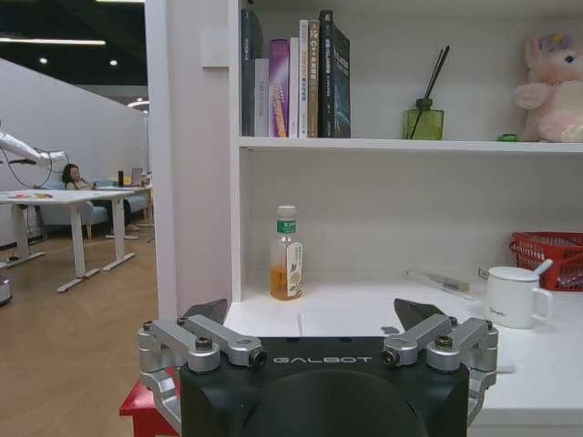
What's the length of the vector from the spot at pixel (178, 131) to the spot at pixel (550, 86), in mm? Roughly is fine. 903 mm
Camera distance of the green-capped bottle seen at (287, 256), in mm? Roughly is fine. 732 mm
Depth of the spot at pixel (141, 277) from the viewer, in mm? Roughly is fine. 3114 mm
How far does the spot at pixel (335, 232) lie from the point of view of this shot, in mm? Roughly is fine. 954 mm
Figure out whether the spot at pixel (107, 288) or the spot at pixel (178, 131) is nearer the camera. the spot at pixel (178, 131)
